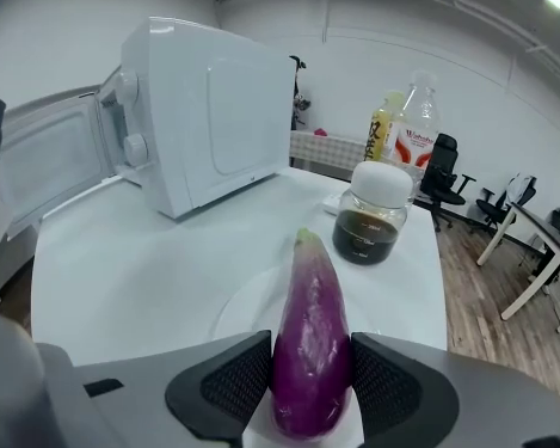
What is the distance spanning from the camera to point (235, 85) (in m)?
0.243

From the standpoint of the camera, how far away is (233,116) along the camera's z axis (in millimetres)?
266

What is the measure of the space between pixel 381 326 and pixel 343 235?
102 millimetres

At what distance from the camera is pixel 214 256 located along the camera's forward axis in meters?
0.206

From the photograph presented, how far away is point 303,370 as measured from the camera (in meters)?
0.066

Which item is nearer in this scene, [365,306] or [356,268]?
[365,306]

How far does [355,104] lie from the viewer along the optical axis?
2188 millimetres

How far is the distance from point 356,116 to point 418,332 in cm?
286.5

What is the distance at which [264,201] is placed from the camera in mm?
327

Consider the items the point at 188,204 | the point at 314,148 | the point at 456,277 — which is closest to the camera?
the point at 188,204

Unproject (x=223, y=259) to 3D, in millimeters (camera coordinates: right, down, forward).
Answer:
(-65, 40, 201)

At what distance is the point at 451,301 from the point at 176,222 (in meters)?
1.684

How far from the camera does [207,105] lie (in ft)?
0.730

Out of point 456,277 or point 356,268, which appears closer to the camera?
point 356,268

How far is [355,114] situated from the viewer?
88.65 inches

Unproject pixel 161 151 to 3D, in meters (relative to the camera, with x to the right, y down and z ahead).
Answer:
(-0.143, -0.089, 0.198)

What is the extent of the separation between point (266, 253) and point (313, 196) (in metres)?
0.185

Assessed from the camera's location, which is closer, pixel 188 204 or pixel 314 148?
pixel 188 204

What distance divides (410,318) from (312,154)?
1893 mm

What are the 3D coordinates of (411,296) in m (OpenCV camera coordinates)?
(0.139, 0.076, 0.150)

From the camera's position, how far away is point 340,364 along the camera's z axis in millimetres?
68

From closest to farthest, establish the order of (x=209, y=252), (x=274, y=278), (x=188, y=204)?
(x=274, y=278) → (x=209, y=252) → (x=188, y=204)

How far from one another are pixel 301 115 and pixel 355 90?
865 mm
